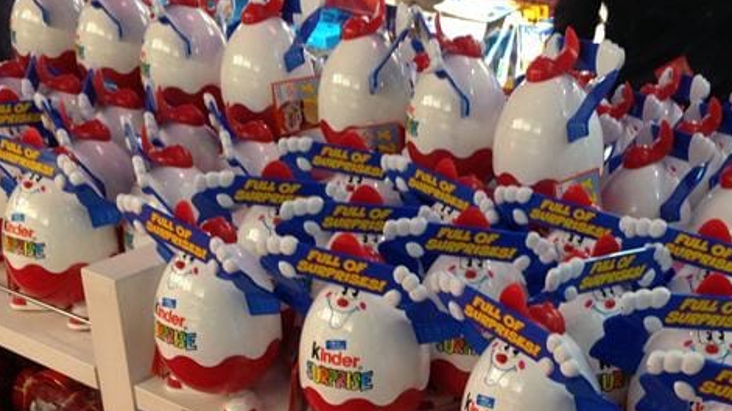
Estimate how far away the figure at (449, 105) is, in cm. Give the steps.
Endpoints: (461, 35), (461, 177)
Physical size ≈ 16.9 cm
Size in the image = 177 − 35 = 142 px
Focal length ≈ 1190 px
Depth = focal length × physical size ÷ size in the image = 1190 × 16.9 ÷ 142 = 141.6 cm
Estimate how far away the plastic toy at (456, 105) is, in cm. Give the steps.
Endpoints: (461, 35), (462, 177)
Physical size ≈ 17.0 cm
Size in the image = √((462 − 461)² + (177 − 35)²) = 142 px
Depth = focal length × physical size ÷ size in the image = 1190 × 17.0 ÷ 142 = 142.5 cm
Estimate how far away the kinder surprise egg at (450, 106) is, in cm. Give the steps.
Endpoints: (472, 37), (456, 174)
Physical size ≈ 16.6 cm
Size in the image = √((472 − 456)² + (174 − 37)²) = 138 px
Depth = focal length × physical size ÷ size in the image = 1190 × 16.6 ÷ 138 = 143.1 cm
